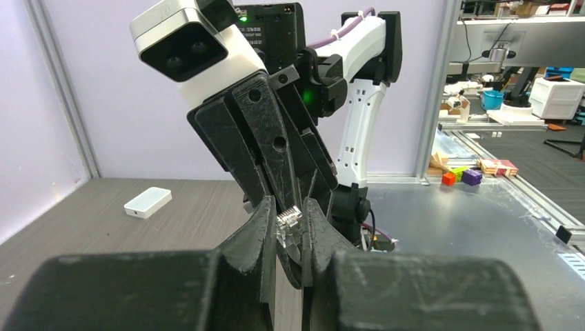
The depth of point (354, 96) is 21.0 in.
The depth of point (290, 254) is 6.4 in.
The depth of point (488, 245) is 24.5 in.
